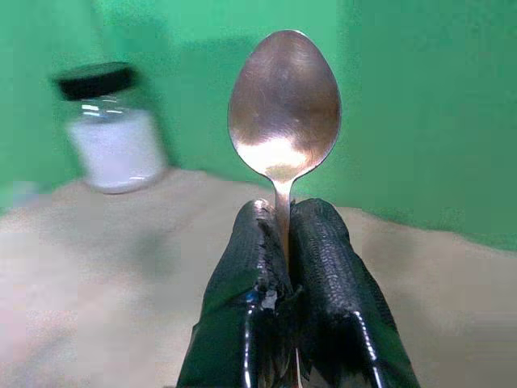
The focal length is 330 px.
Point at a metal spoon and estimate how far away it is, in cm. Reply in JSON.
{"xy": [283, 105], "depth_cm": 11.3}
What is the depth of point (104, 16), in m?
0.429
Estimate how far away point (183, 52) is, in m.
0.377
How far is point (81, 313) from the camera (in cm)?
28.7
